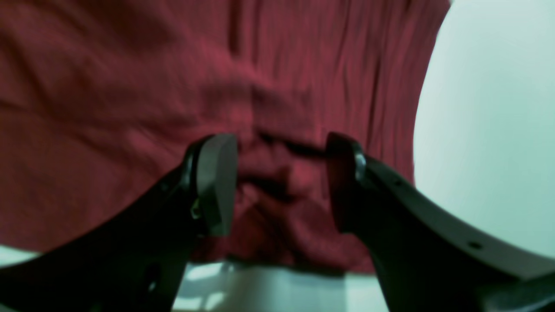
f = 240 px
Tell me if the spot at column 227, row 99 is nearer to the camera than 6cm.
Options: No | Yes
No
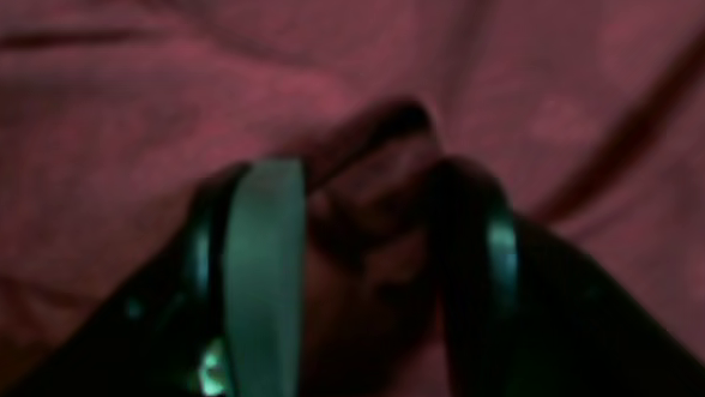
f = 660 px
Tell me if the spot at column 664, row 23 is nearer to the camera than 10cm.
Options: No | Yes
No
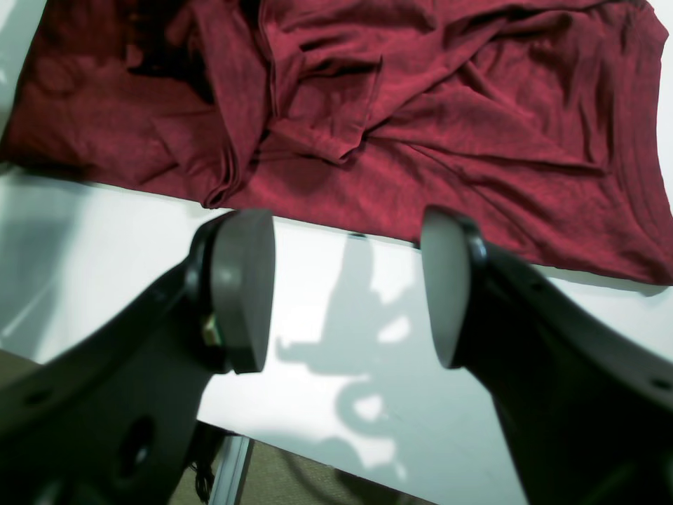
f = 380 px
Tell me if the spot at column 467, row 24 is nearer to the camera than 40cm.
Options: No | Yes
Yes
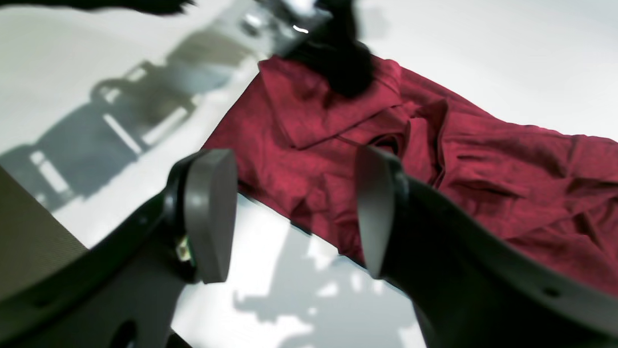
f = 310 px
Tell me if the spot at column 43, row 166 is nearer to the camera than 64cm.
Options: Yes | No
Yes
